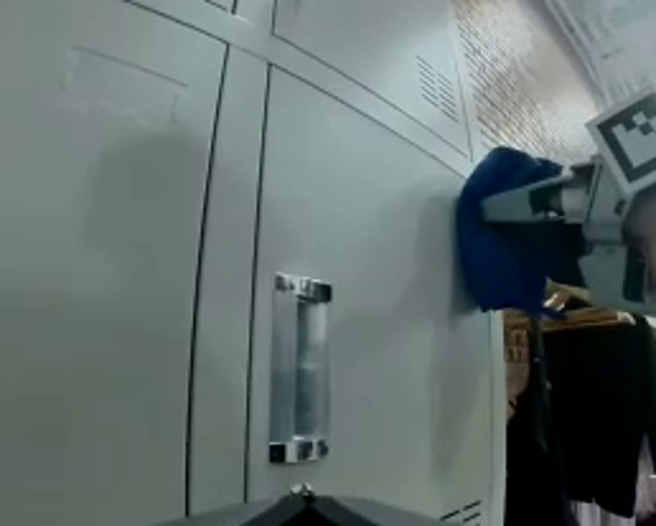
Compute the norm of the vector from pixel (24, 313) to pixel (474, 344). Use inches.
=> approx. 13.2 inches
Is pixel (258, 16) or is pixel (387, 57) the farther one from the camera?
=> pixel (387, 57)
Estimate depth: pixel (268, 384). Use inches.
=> approx. 7.7 inches
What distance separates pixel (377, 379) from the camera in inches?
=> approx. 9.8 inches
